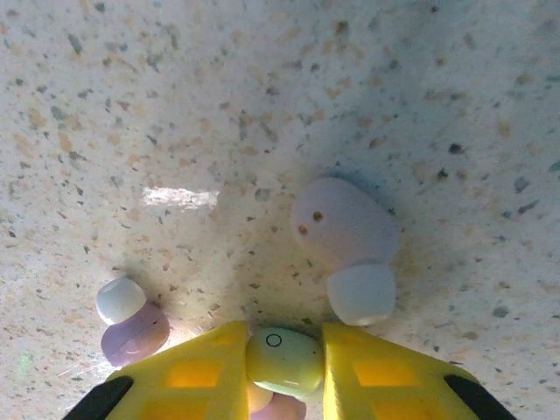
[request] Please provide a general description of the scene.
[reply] Several small, rounded, glossy objects in pale colours rest on a light speckled surface. A lilac object with a white tip lies to the left, and a pale greyish-lilac one with a white tip lies to the right. Yellow gripper fingers with dark parts extend from the bottom edge, with a pale green rounded object between them.
[request] Depth reading at the lilac earbud at (344, 229), in millimeters? Reply in plain English.
[reply] The estimated depth of the lilac earbud at (344, 229) from the camera is 68 mm.
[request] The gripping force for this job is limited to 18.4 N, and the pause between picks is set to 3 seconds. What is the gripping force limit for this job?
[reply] The gripping force is limited to 18.4 N.
[request] Depth estimate for the spot at pixel (69, 236), please. Give it in millimeters. Reply in plain English.
[reply] Relative to the camera, the spot at pixel (69, 236) sits at a depth of 90 mm.
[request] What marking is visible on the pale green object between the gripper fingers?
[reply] A small dark circle outline
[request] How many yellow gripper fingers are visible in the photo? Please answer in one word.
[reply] Two
